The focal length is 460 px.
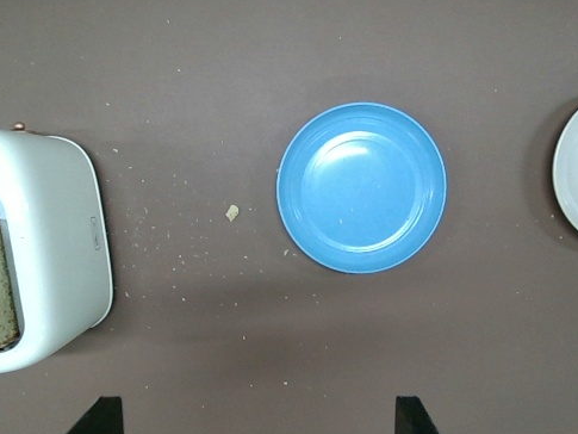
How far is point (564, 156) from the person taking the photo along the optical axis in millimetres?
551

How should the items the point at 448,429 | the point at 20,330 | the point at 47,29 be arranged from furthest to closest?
the point at 448,429
the point at 47,29
the point at 20,330

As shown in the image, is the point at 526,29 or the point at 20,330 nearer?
the point at 20,330

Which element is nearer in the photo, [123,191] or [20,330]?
[20,330]

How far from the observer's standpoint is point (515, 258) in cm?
57.4

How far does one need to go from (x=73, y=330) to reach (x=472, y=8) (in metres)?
0.57

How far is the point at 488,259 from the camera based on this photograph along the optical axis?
0.57 m

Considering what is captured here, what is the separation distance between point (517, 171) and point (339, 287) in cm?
26.2

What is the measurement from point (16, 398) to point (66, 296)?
0.809ft

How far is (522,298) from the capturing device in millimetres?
578

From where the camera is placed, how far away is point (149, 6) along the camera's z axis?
543mm

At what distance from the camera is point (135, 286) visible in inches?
22.37

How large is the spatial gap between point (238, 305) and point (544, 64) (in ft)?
1.55

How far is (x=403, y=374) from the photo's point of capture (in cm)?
58.3

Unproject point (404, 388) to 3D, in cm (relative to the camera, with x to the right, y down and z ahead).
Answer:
(14.8, 22.0, 58.5)

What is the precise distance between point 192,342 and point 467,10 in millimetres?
523

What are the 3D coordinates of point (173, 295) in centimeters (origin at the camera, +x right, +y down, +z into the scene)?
(-14.3, 9.7, 57.0)

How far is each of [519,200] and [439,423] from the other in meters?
0.30

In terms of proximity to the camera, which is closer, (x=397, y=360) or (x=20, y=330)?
(x=20, y=330)

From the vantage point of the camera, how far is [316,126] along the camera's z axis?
1.768ft

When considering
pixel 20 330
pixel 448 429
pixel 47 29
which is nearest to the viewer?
pixel 20 330

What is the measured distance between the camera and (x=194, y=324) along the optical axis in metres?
0.57

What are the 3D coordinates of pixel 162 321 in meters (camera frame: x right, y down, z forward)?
(-0.158, 0.131, 0.572)
